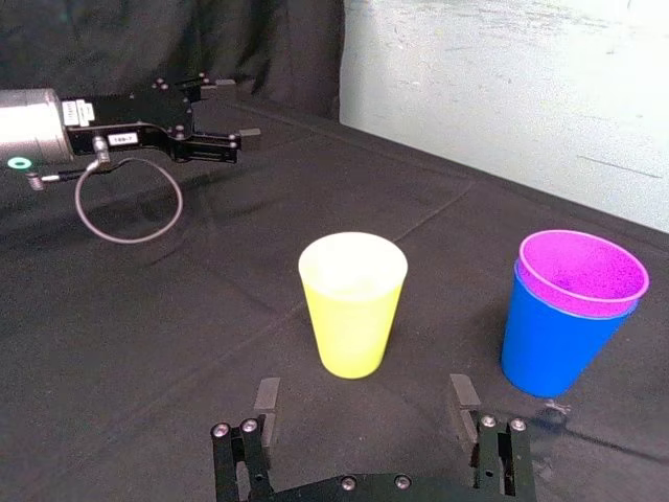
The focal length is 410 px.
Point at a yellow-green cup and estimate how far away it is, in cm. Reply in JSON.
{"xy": [353, 303], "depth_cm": 21.9}
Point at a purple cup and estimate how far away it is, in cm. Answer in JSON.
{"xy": [579, 274], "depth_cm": 25.8}
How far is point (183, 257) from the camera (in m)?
0.386
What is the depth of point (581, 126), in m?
0.658
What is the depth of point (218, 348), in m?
0.300
